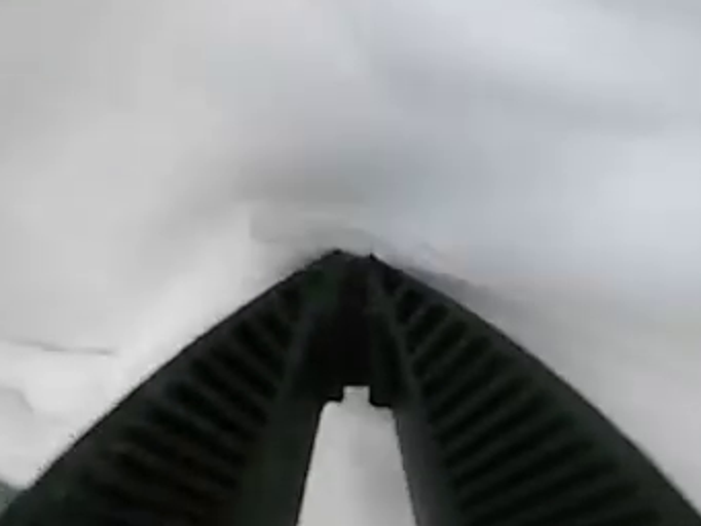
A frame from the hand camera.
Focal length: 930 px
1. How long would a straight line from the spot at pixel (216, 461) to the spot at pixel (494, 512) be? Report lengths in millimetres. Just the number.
28
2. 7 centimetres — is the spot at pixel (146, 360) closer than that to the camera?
no
